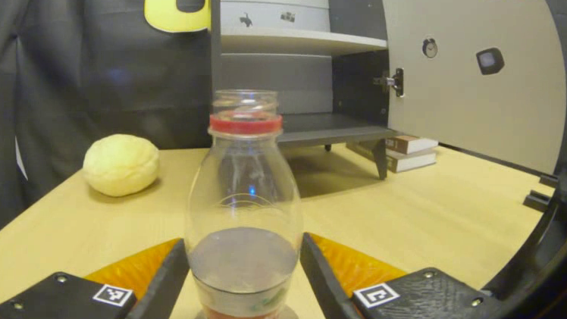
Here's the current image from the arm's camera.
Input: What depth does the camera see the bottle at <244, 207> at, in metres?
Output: 0.113m
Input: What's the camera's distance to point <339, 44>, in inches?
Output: 17.6in
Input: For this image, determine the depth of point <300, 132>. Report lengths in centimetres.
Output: 46.8cm
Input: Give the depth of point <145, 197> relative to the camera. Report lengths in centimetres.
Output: 44.5cm
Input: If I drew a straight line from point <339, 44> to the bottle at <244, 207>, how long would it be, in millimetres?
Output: 469mm
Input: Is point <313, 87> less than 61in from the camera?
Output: yes
